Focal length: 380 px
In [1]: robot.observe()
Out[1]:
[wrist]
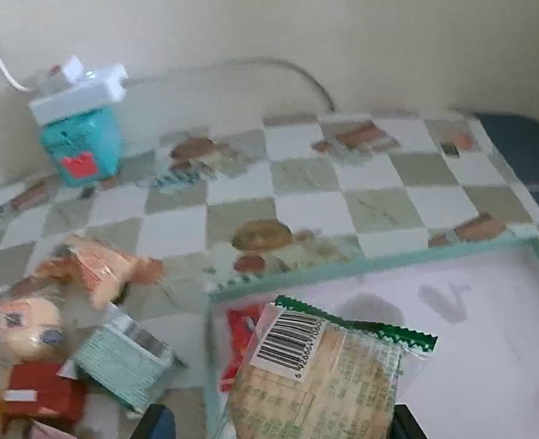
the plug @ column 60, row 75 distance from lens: 35cm
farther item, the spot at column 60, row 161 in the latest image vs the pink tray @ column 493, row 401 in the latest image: The spot at column 60, row 161 in the latest image
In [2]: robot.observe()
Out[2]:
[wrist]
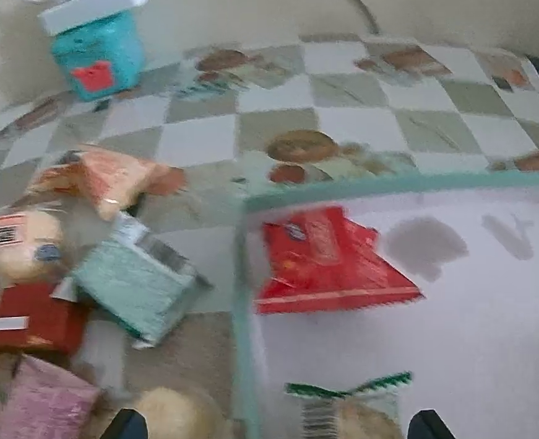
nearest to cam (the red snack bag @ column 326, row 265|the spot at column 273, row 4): The red snack bag @ column 326, row 265
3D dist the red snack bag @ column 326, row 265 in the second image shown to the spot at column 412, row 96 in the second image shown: 24cm
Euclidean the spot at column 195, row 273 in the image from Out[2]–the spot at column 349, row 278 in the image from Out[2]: 9cm
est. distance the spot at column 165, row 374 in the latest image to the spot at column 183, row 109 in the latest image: 24cm
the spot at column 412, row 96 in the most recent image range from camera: 33cm
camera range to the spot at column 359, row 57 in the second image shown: 38cm
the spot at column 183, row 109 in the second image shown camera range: 34cm
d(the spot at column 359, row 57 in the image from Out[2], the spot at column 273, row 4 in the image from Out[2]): 11cm
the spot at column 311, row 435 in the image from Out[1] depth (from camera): 9cm
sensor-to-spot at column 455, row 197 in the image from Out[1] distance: 36cm
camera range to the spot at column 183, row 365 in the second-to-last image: 25cm
